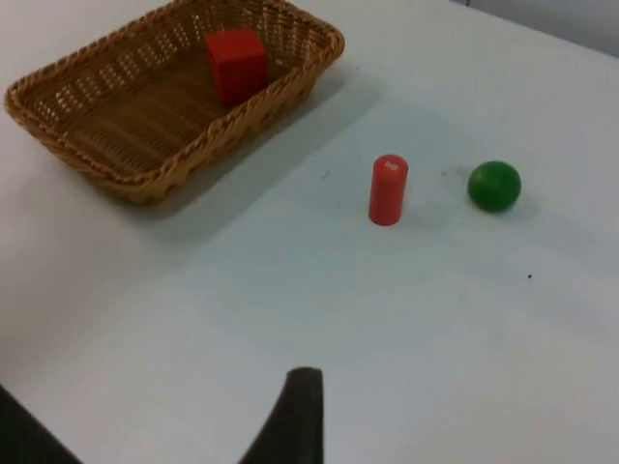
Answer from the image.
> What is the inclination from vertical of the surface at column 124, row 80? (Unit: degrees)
approximately 17°
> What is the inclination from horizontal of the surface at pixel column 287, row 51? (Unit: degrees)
approximately 75°
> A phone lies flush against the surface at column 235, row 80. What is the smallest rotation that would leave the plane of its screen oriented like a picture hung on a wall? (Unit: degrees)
approximately 3°
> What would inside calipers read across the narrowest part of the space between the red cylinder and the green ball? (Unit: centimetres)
approximately 6 centimetres
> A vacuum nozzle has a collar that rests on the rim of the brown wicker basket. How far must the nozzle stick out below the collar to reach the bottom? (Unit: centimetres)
approximately 5 centimetres
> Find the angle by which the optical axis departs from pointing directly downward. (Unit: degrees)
approximately 41°
